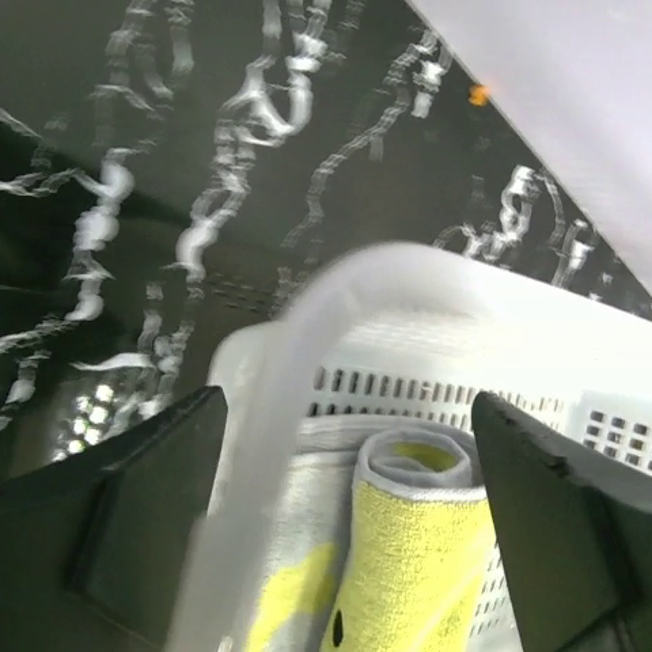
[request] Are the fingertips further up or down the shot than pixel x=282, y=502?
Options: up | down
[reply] up
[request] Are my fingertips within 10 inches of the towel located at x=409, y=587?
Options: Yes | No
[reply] Yes
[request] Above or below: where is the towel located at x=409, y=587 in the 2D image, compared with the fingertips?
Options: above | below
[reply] below
